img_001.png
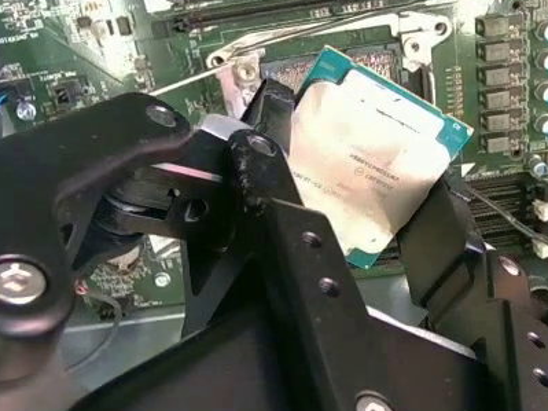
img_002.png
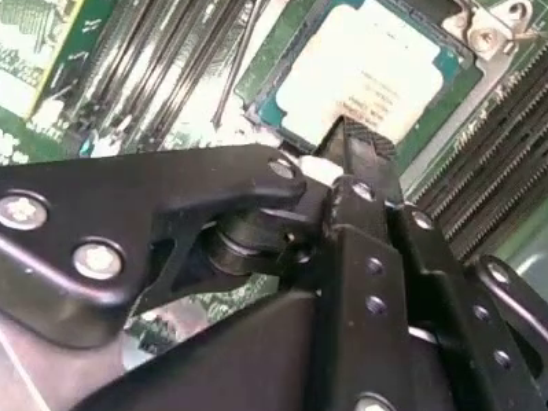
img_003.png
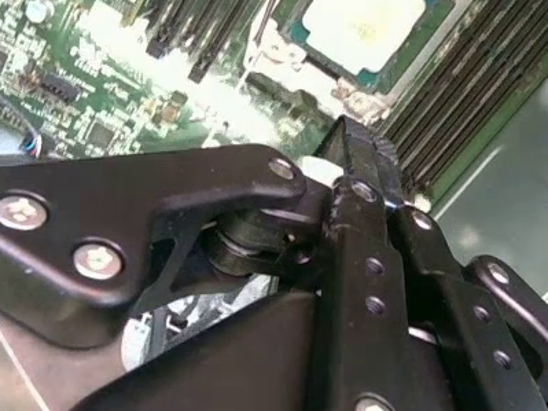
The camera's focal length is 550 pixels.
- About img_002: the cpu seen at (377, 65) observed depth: 16.8 centimetres
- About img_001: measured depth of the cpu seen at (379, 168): 14.5 centimetres
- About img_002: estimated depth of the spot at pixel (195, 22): 17.1 centimetres
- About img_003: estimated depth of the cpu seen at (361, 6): 23.1 centimetres
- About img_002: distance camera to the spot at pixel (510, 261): 20.6 centimetres
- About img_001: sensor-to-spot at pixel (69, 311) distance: 6.8 centimetres
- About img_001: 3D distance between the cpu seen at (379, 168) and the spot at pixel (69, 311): 9.6 centimetres
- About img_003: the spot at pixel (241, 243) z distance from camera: 11.4 centimetres
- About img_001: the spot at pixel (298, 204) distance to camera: 10.2 centimetres
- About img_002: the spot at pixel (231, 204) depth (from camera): 10.3 centimetres
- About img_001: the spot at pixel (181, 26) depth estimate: 22.4 centimetres
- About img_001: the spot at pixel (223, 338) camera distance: 7.5 centimetres
